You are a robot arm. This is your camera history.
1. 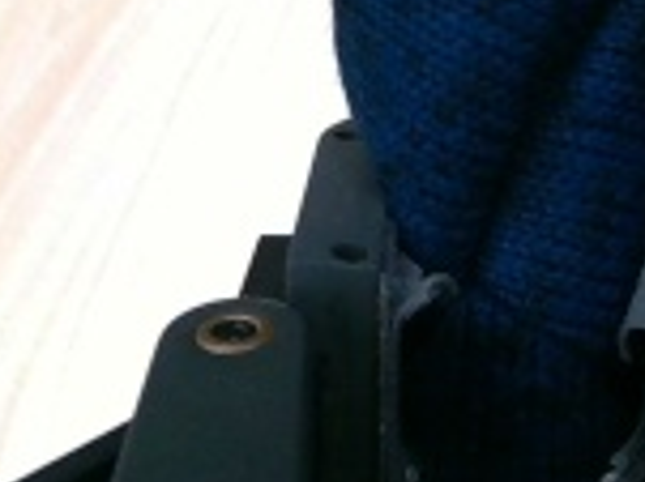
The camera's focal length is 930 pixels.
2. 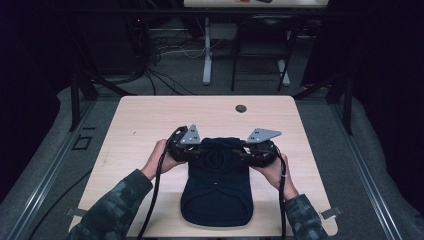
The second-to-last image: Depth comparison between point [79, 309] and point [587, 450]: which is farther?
Point [79, 309].
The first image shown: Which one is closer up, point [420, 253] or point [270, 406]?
Point [270, 406].
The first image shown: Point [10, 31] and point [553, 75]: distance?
About 277 millimetres.
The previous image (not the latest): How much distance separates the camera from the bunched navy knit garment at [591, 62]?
About 84 millimetres.
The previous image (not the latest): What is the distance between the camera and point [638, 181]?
About 85 millimetres.
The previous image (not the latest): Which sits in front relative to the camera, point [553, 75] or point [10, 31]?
Point [553, 75].
